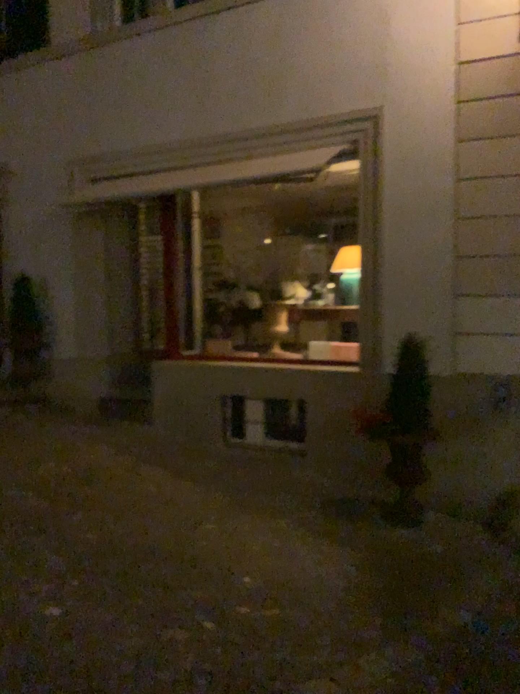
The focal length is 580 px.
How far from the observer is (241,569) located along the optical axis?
3.61 m

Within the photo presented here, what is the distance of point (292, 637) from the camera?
3023 millimetres

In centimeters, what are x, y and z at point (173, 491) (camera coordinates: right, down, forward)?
(-70, 123, 475)

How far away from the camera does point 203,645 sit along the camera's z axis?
9.47 feet

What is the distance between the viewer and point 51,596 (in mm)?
3156

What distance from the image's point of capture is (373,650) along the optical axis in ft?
9.78

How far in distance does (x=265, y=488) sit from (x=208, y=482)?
488mm

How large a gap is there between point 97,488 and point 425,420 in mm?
2658

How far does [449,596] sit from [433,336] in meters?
2.00

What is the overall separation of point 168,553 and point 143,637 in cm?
83

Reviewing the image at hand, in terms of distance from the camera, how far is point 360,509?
15.6 feet

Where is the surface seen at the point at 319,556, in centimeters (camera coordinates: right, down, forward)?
(41, 145, 391)

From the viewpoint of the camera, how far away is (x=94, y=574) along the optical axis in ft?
11.2

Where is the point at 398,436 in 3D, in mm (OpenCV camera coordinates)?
(1087, 757, 4566)

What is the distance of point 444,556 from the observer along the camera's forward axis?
417cm

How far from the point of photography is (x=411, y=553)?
4148 mm
